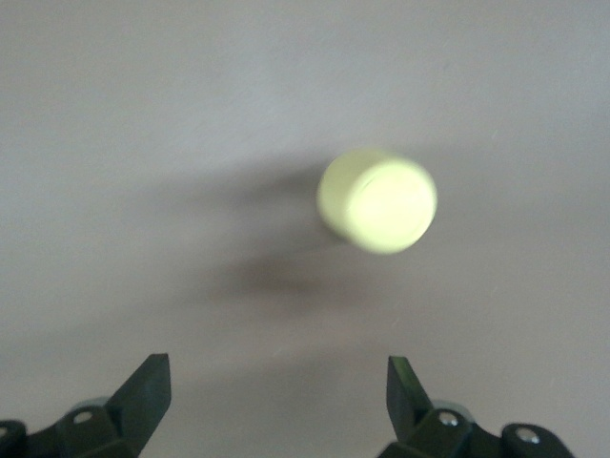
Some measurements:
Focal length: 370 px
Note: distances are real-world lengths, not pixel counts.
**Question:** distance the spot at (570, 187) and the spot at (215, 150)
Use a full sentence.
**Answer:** The actual distance between the spot at (570, 187) and the spot at (215, 150) is close to 30.4 cm.

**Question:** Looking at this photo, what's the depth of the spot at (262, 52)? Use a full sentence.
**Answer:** The distance between the camera and the spot at (262, 52) comes out to 28.1 cm.

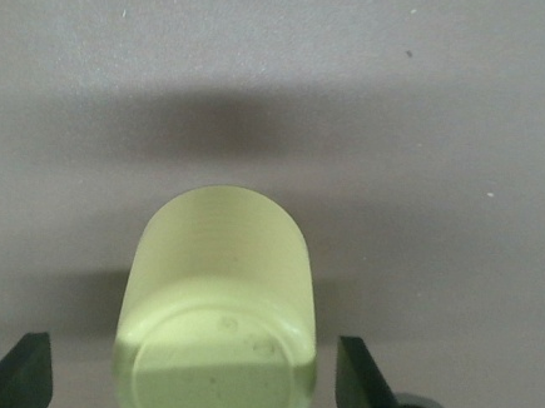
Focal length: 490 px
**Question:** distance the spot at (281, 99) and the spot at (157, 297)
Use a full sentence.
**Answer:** The actual distance between the spot at (281, 99) and the spot at (157, 297) is close to 10.3 cm.

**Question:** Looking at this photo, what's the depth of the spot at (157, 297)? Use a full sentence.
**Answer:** The distance between the camera and the spot at (157, 297) comes out to 12.8 cm.

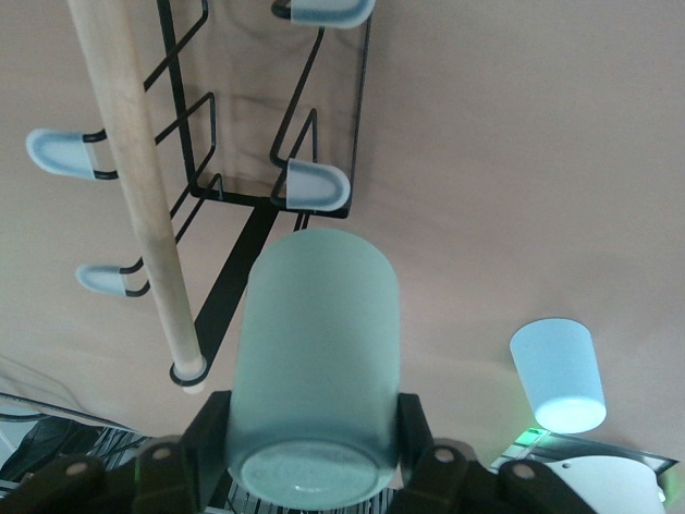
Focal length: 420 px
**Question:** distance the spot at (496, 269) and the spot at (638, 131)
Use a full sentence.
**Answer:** The actual distance between the spot at (496, 269) and the spot at (638, 131) is close to 14.6 cm.

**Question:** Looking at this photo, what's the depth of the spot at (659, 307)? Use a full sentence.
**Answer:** The distance between the camera and the spot at (659, 307) comes out to 37.4 cm.

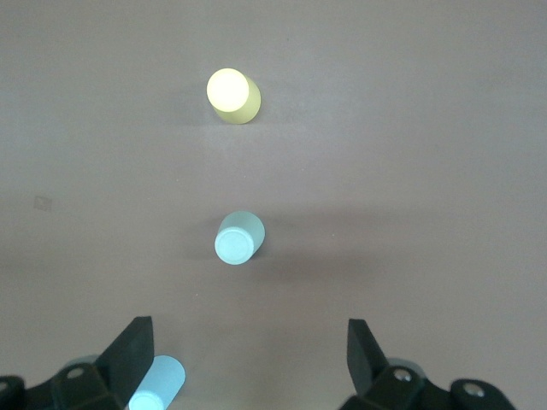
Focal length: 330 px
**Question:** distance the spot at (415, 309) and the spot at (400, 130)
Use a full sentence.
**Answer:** The actual distance between the spot at (415, 309) and the spot at (400, 130) is close to 30.3 cm.

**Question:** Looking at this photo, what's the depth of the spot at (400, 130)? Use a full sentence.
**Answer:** The distance between the camera and the spot at (400, 130) comes out to 51.8 cm.

